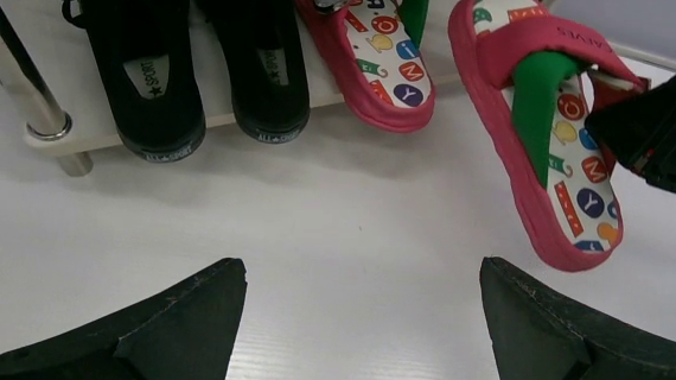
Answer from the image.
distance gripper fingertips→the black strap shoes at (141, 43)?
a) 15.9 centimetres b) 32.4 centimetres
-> b
